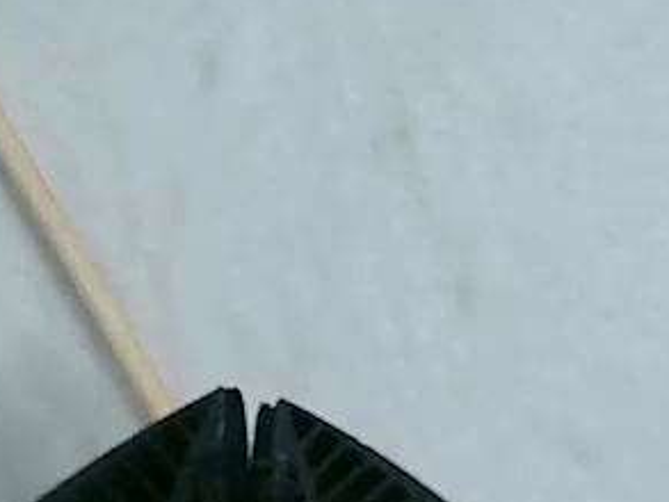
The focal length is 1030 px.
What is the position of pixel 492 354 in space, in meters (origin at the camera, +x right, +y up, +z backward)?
(0.029, -0.019, -0.195)

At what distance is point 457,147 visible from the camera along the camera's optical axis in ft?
0.677

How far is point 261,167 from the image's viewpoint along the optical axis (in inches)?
7.99

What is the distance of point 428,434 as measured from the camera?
0.190m

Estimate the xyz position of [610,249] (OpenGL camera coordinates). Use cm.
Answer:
(5.3, 0.0, -20.2)

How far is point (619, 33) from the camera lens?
8.47 inches

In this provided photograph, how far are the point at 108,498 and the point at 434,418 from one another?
9.2cm

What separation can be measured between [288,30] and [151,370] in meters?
0.074

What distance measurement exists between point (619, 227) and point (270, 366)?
7.3cm

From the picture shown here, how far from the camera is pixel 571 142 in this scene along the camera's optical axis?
0.208 m

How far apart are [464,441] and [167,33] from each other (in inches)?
3.92

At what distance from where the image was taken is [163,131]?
20.4 cm

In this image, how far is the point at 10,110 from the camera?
203 millimetres

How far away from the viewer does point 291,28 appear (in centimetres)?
21.2

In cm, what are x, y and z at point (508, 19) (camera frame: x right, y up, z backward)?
(3.5, 4.7, -21.5)

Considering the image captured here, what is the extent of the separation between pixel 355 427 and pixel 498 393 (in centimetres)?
2.7

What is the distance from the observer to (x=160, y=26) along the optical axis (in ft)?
0.690

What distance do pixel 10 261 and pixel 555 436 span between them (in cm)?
10.7
